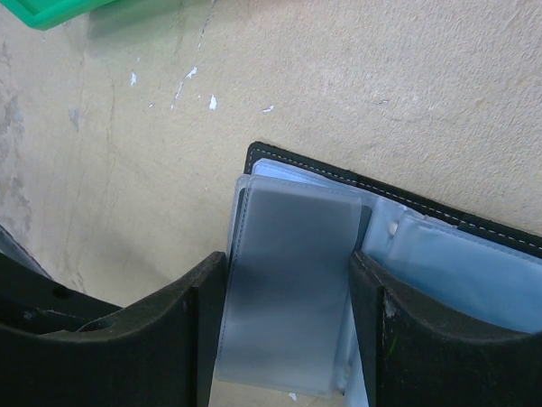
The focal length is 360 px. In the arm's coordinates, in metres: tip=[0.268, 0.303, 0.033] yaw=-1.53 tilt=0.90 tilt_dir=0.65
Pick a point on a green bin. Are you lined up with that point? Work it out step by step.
Green bin: at (39, 13)
Going straight down, the gripper lands at: (288, 258)
Offset right in the picture ≈ -0.158 m
Offset up in the picture ≈ 0.122 m
Picture right, in the arm's axes = (cos(yaw), sin(yaw)) = (cos(-1.53), sin(-1.53)) = (0.041, -0.999)
Picture up, in the arm's axes = (-sin(yaw), cos(yaw)) = (0.999, 0.041)
Move = offset right * picture right + offset up * picture up = -0.158 * (0.041, -0.999) + 0.122 * (0.999, 0.041) = (0.115, 0.163) m
New position = tip + move = (0.268, 0.303) + (0.115, 0.163) = (0.383, 0.466) m
Distance to move = sqrt(0.115^2 + 0.163^2) = 0.199 m
Lined up (within 0.02 m)? 0.199 >= 0.02, so no
